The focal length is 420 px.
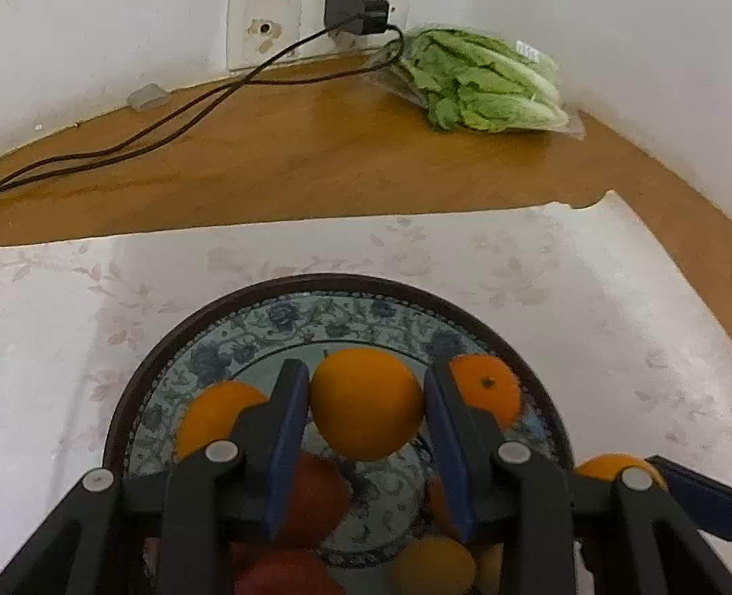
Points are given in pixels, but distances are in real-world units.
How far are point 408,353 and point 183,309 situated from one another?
0.11 meters

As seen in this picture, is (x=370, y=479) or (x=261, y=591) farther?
(x=370, y=479)

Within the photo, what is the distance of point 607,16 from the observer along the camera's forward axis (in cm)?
40.9

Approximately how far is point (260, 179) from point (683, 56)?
554 millimetres

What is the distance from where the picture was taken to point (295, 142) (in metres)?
0.31

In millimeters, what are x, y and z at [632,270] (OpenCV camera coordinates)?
(195, -16, 260)

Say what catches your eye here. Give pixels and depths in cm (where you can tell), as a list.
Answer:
- bagged lettuce (481, 86): 35.8 cm
- black cable (109, 155)
- wooden worktop (270, 161): 29.0 cm

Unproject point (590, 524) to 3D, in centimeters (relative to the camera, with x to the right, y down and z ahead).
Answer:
(4.5, 4.7, 6.6)

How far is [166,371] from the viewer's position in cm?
14.8

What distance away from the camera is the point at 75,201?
232 millimetres

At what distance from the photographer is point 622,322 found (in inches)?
8.89

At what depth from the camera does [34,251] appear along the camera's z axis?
0.19 meters

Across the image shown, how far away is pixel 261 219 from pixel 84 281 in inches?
4.50

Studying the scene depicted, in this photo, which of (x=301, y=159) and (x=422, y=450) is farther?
(x=301, y=159)

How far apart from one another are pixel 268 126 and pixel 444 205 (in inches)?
6.39

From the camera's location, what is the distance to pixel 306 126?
33.0 centimetres

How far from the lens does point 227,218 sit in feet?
0.80

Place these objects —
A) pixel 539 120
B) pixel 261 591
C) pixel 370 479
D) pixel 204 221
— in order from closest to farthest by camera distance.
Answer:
1. pixel 261 591
2. pixel 370 479
3. pixel 204 221
4. pixel 539 120
